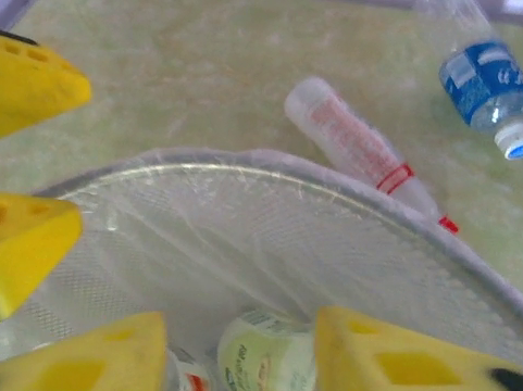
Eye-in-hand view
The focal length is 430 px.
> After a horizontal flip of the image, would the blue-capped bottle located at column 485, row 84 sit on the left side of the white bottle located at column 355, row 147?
yes
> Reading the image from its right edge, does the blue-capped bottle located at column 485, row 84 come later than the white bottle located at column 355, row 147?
no
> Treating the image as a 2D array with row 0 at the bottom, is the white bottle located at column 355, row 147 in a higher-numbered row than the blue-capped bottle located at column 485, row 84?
no
